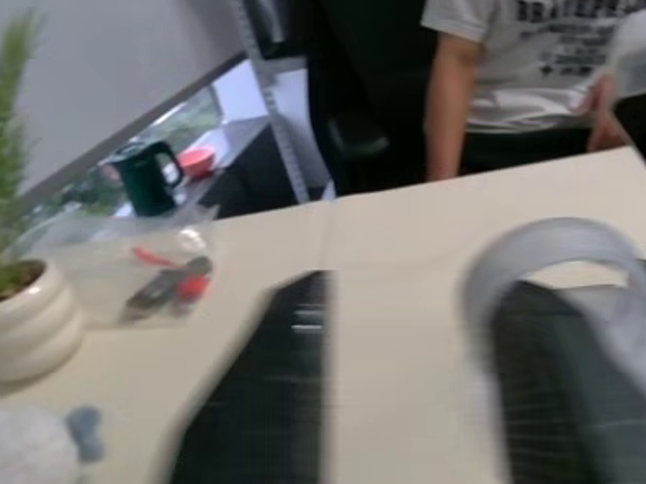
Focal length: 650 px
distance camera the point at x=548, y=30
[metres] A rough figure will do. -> It's roughly 1.06 m from the lens.
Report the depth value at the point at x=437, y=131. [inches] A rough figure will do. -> Roughly 43 in from the viewpoint.
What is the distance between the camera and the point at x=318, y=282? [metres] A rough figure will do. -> Approximately 0.10 m.
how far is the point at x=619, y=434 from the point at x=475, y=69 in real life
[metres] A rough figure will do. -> I get 1.12 m.
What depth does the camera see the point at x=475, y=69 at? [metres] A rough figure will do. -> The point at x=475, y=69 sits about 1.10 m away.
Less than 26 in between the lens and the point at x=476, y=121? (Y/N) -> N
